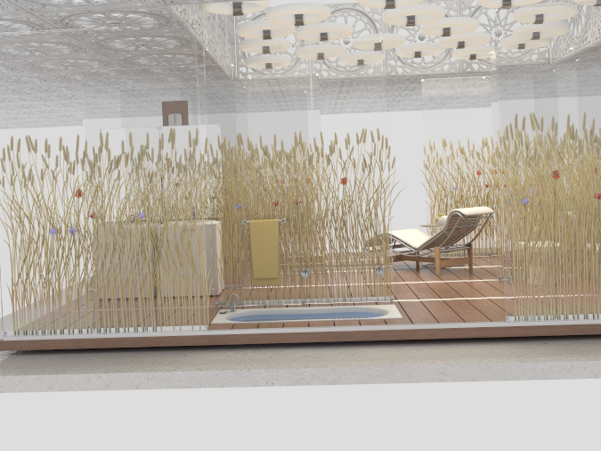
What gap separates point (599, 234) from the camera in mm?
6599

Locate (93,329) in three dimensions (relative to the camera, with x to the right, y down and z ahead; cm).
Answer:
(-176, 89, 672)

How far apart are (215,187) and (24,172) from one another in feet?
6.40

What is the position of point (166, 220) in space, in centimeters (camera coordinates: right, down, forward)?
(-113, -4, 665)

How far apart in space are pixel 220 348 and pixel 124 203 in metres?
1.49

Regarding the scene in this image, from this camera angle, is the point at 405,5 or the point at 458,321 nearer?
the point at 458,321

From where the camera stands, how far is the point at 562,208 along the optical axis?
659 centimetres

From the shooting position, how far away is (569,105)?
6534 millimetres

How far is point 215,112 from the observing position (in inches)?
308

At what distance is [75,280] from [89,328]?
1.41 feet

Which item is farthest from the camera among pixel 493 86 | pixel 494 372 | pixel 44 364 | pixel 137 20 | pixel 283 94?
pixel 493 86

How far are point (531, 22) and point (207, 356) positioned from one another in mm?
3816

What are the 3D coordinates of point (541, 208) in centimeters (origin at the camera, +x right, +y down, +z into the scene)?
(198, -15, 659)

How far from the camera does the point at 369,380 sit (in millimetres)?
6024

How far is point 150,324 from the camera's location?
671 centimetres

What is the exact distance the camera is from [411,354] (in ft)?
20.9

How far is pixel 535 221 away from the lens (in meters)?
6.60

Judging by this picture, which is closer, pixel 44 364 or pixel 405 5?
pixel 44 364

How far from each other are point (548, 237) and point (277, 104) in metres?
2.88

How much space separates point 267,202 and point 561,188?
2.79m

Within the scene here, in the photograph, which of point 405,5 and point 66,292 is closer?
point 66,292

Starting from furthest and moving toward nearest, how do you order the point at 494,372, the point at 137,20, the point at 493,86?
the point at 493,86
the point at 137,20
the point at 494,372

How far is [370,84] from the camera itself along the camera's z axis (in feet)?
25.5
